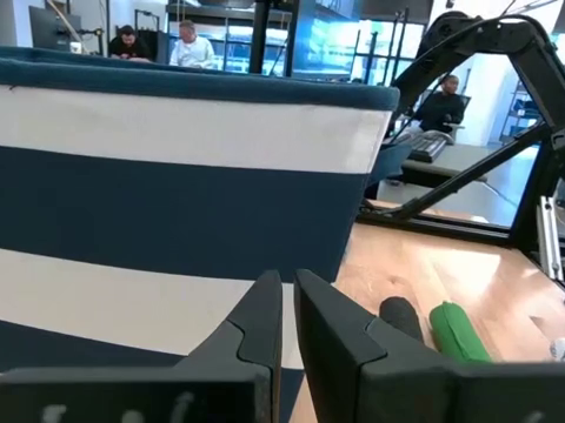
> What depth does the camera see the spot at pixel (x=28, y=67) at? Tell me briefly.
The z-distance from the camera to the spot at pixel (x=28, y=67) is 0.146 metres.
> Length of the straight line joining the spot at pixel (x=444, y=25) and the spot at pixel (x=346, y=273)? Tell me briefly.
Going straight from the spot at pixel (x=444, y=25) to the spot at pixel (x=346, y=273) covers 0.384 metres.
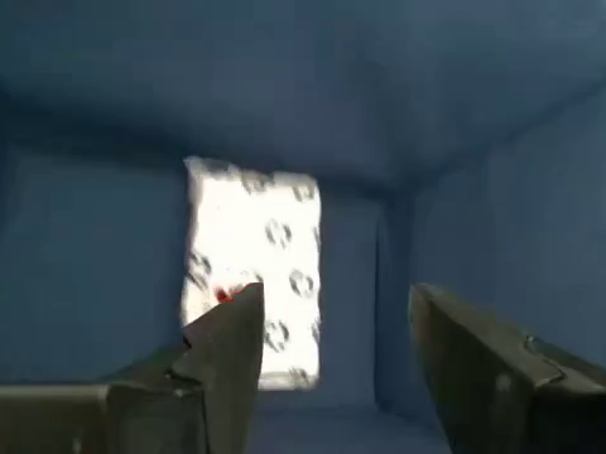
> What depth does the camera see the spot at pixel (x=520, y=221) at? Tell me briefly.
The z-distance from the camera to the spot at pixel (x=520, y=221) is 0.290 metres.
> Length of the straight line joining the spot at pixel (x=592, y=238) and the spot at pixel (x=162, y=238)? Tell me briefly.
Going straight from the spot at pixel (x=592, y=238) to the spot at pixel (x=162, y=238) covers 0.312 metres.
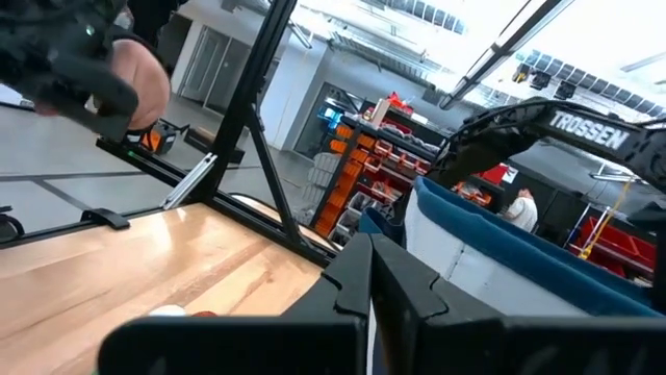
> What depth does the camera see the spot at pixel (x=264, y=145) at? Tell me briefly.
The z-distance from the camera to the spot at pixel (x=264, y=145) is 0.705 metres.
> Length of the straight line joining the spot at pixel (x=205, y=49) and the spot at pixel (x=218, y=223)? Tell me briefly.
Going straight from the spot at pixel (x=205, y=49) to the spot at pixel (x=218, y=223) covers 5.397 metres.
